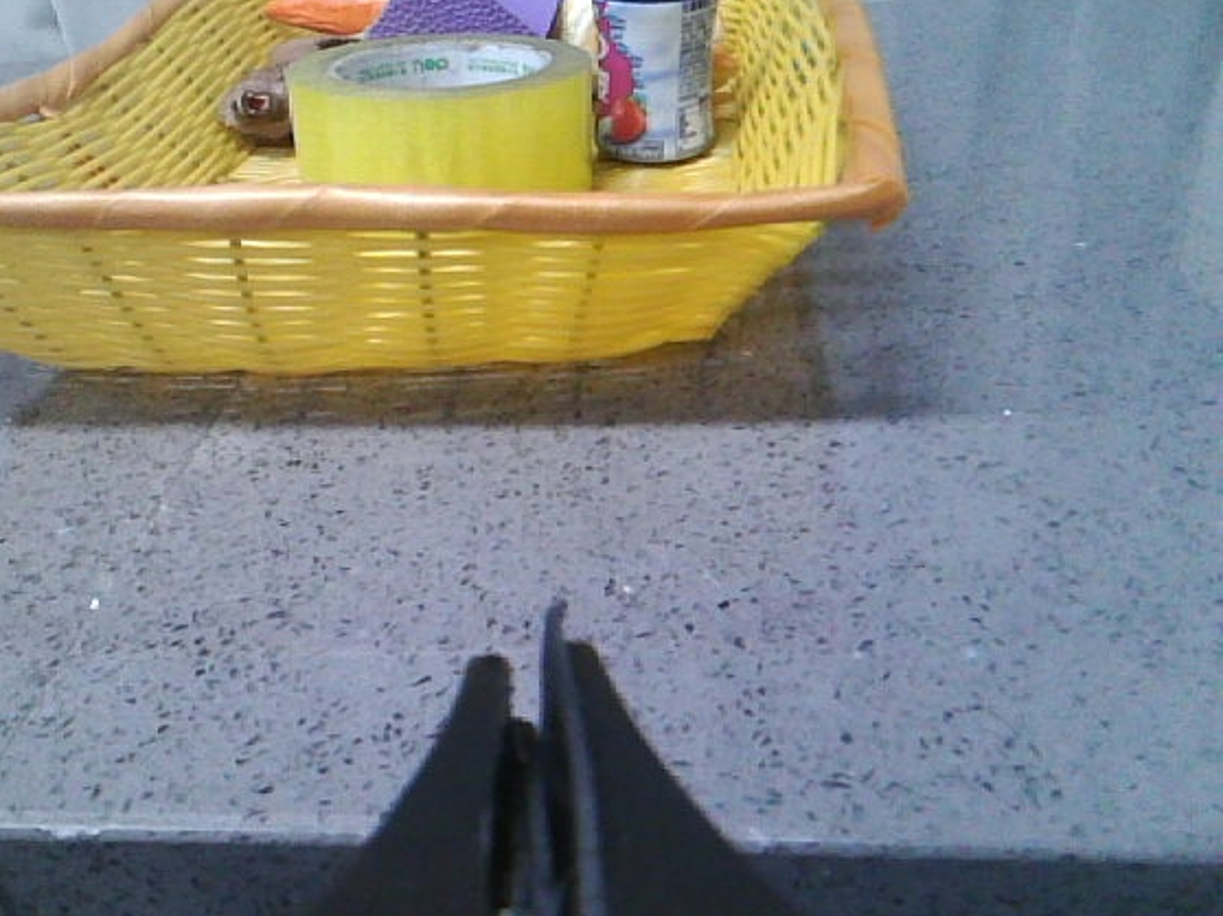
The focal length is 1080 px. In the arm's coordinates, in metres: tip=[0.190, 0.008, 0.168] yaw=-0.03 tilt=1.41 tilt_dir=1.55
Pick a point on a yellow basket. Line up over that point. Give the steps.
Yellow basket: at (75, 218)
Spot straight below the gripper: below the image
Gap right in the image ≈ -0.108 m
Gap up in the image ≈ 0.168 m
Image right, in the arm's axes = (cos(yaw), sin(yaw)) = (cos(-0.03), sin(-0.03)) = (1.000, -0.030)
Image up, in the arm's axes = (-sin(yaw), cos(yaw)) = (0.030, 1.000)
Move = gap right × image right + gap up × image up = -0.108 × (1.000, -0.030) + 0.168 × (0.030, 1.000) = (-0.103, 0.171) m
New position = tip + move = (0.190, 0.008) + (-0.103, 0.171) = (0.087, 0.179) m
Distance to move = √((-0.103)² + 0.171²) = 0.200 m
Lined up before moving (within 0.02 m)? 0.200 ≥ 0.02, so no
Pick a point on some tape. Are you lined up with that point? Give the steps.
Tape: at (470, 108)
Spot straight below the gripper: below the image
Gap right in the image ≈ -0.017 m
Gap up in the image ≈ 0.274 m
Image right, in the arm's axes = (cos(yaw), sin(yaw)) = (cos(-0.03), sin(-0.03)) = (1.000, -0.030)
Image up, in the arm's axes = (-sin(yaw), cos(yaw)) = (0.030, 1.000)
Move = gap right × image right + gap up × image up = -0.017 × (1.000, -0.030) + 0.274 × (0.030, 1.000) = (-0.009, 0.275) m
New position = tip + move = (0.190, 0.008) + (-0.009, 0.275) = (0.181, 0.283) m
Distance to move = √((-0.009)² + 0.275²) = 0.275 m
Lined up (within 0.02 m)? 0.275 ≥ 0.02, so no
